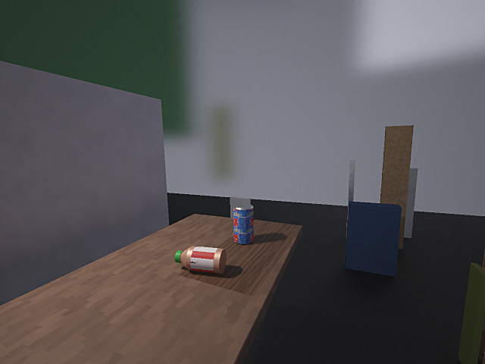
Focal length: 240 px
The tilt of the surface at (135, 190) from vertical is 0°.
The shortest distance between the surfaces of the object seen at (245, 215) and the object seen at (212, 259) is 141 mm.
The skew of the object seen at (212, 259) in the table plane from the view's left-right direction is 13°.
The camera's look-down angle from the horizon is 9°.
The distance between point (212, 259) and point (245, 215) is 211 mm.
